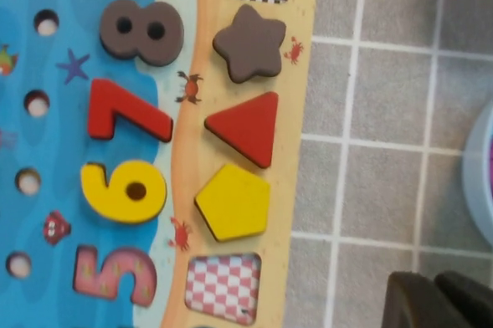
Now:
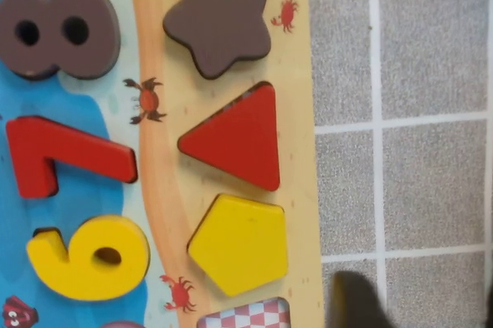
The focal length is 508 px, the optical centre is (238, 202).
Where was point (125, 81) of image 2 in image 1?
[178, 72]
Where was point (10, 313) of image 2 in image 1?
[50, 224]
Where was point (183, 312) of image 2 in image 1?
[180, 250]
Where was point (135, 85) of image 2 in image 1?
[184, 76]
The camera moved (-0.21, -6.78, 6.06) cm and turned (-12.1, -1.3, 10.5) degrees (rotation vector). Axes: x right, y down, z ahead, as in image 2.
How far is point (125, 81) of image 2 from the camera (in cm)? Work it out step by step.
Match in image 1: (178, 72)
Lens distortion: small
With the camera's turn undone = (178, 72) rotated by (12.1, 1.3, -10.5) degrees = (151, -36)
Parallax in y = -36 - 81 = -117 px
Pixels from centre = -36 - 202 = -238 px
Depth = (focal length * move down - pixels from centre * move ahead) / parallax = (508 * (-6.78) - (-238) * 6.06) / (-117) = (-3444.24 - (-1442.28)) / (-117) = -2001.96 / (-117) = 17.1 cm
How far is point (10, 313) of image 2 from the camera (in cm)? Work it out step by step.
Match in image 1: (50, 224)
Lens distortion: small
With the camera's turn undone = (50, 224) rotated by (12.1, 1.3, -10.5) degrees = (59, 150)
Parallax in y = 150 - 313 = -163 px
Pixels from centre = 150 - 202 = -52 px
Depth = (focal length * move down - pixels from centre * move ahead) / parallax = (508 * (-6.78) - (-52) * 6.06) / (-163) = (-3444.24 - (-315.12)) / (-163) = -3129.12 / (-163) = 19.2 cm
